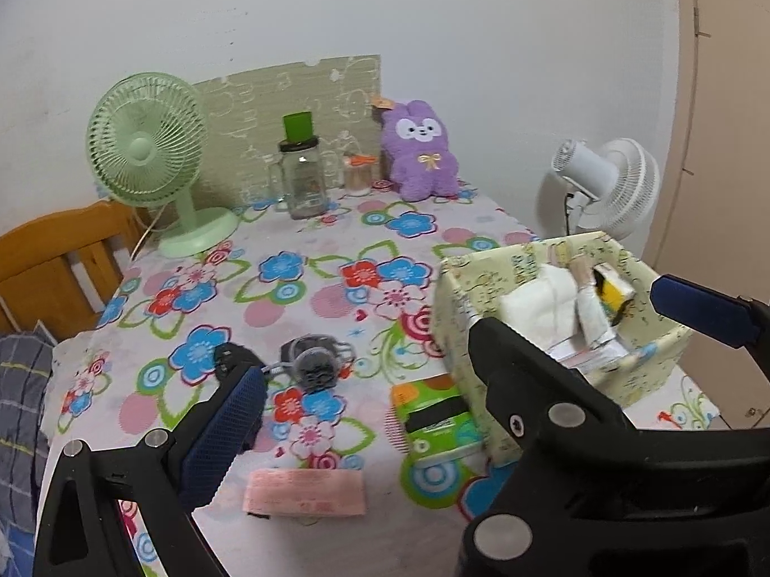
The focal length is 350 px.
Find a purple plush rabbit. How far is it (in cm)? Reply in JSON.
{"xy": [416, 142], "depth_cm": 62.4}
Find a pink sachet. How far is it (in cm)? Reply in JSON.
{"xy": [288, 491], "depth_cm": 20.5}
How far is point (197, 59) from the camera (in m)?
0.49
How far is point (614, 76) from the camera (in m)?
0.78
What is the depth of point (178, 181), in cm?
43.8
